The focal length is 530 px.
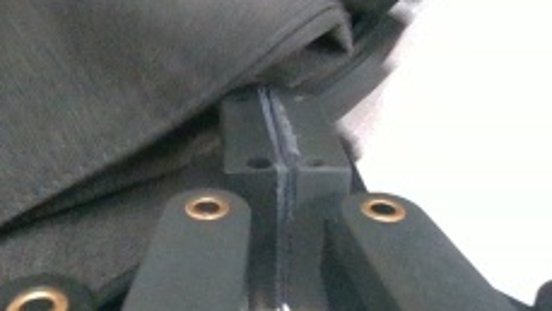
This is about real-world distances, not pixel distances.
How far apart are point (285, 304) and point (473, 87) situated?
0.185 m

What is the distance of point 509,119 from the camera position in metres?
0.245

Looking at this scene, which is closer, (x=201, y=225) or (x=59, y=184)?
(x=201, y=225)

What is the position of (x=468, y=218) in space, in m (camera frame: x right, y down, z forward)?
(0.074, 0.024, 0.211)

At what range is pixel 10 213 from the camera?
0.153 m

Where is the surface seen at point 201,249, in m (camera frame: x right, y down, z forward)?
(-0.010, 0.012, 0.069)

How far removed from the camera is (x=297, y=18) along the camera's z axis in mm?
125

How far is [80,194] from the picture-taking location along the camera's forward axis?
0.163 meters

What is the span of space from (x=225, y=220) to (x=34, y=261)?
0.352ft

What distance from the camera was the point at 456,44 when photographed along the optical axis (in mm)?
260

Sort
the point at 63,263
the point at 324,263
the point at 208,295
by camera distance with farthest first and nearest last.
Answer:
the point at 63,263, the point at 324,263, the point at 208,295

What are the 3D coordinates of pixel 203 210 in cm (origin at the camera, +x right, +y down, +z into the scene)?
(-1.1, 0.8, 8.0)

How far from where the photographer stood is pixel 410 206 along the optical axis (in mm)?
82

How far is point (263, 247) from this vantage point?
0.304 ft

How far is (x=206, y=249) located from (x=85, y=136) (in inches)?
3.97

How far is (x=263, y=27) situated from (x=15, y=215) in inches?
3.76

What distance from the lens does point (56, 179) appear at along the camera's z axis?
0.155 metres

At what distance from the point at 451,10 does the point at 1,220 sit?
0.743 ft

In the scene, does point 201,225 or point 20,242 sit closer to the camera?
point 201,225

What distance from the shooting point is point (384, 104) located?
0.231m

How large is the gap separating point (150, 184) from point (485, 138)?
148mm

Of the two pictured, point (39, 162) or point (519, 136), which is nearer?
point (39, 162)

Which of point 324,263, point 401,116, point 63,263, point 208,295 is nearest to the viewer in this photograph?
point 208,295
